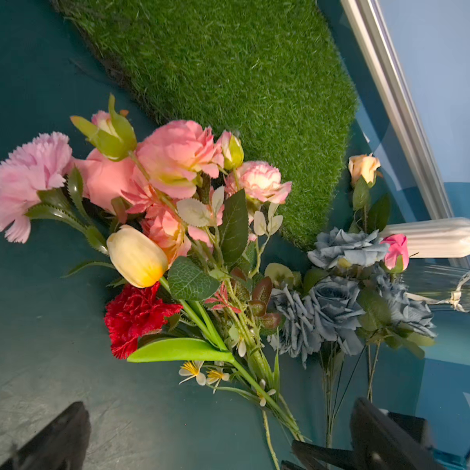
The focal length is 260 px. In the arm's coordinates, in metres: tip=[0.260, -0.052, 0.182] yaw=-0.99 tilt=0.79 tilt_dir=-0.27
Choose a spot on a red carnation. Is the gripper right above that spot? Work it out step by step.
Red carnation: at (136, 315)
Going straight down, the gripper lands at: (117, 329)
Offset right in the image ≈ 0.011 m
Offset up in the image ≈ 0.010 m
Image right, in the arm's axes = (cos(yaw), sin(yaw)) = (cos(-0.99), sin(-0.99)) = (0.549, -0.836)
Image up, in the arm's axes = (-sin(yaw), cos(yaw)) = (0.836, 0.549)
Move = offset right * image right + offset up * image up = 0.011 * (0.549, -0.836) + 0.010 * (0.836, 0.549) = (0.014, -0.004) m
Goal = tip + move = (0.260, -0.052) + (0.014, -0.004) = (0.274, -0.056) m
Distance to move = sqrt(0.014^2 + (-0.004)^2) = 0.015 m
Lined up (within 0.02 m)? 0.015 < 0.02, so yes
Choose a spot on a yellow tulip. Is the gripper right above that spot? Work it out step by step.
Yellow tulip: at (136, 255)
Going straight down, the gripper lands at: (117, 329)
Offset right in the image ≈ 0.003 m
Offset up in the image ≈ 0.051 m
Image right, in the arm's axes = (cos(yaw), sin(yaw)) = (cos(-0.99), sin(-0.99)) = (0.549, -0.836)
Image up, in the arm's axes = (-sin(yaw), cos(yaw)) = (0.836, 0.549)
Move = offset right * image right + offset up * image up = 0.003 * (0.549, -0.836) + 0.051 * (0.836, 0.549) = (0.044, 0.025) m
Goal = tip + move = (0.260, -0.052) + (0.044, 0.025) = (0.304, -0.027) m
Distance to move = sqrt(0.044^2 + 0.025^2) = 0.051 m
Lined up (within 0.02 m)? 0.051 >= 0.02, so no
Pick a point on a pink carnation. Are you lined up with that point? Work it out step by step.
Pink carnation: at (35, 167)
Going straight down, the gripper lands at: (117, 329)
Offset right in the image ≈ -0.052 m
Offset up in the image ≈ 0.100 m
Image right, in the arm's axes = (cos(yaw), sin(yaw)) = (cos(-0.99), sin(-0.99)) = (0.549, -0.836)
Image up, in the arm's axes = (-sin(yaw), cos(yaw)) = (0.836, 0.549)
Move = offset right * image right + offset up * image up = -0.052 * (0.549, -0.836) + 0.100 * (0.836, 0.549) = (0.055, 0.098) m
Goal = tip + move = (0.260, -0.052) + (0.055, 0.098) = (0.315, 0.046) m
Distance to move = sqrt(0.055^2 + 0.098^2) = 0.112 m
Lined up (within 0.02 m)? 0.112 >= 0.02, so no
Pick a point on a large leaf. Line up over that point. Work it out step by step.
Large leaf: at (191, 284)
Going straight down, the gripper lands at: (117, 329)
Offset right in the image ≈ 0.033 m
Offset up in the image ≈ 0.032 m
Image right, in the arm's axes = (cos(yaw), sin(yaw)) = (cos(-0.99), sin(-0.99)) = (0.549, -0.836)
Image up, in the arm's axes = (-sin(yaw), cos(yaw)) = (0.836, 0.549)
Move = offset right * image right + offset up * image up = 0.033 * (0.549, -0.836) + 0.032 * (0.836, 0.549) = (0.045, -0.010) m
Goal = tip + move = (0.260, -0.052) + (0.045, -0.010) = (0.305, -0.062) m
Distance to move = sqrt(0.045^2 + (-0.010)^2) = 0.046 m
Already lined up (within 0.02 m)? 0.046 >= 0.02, so no
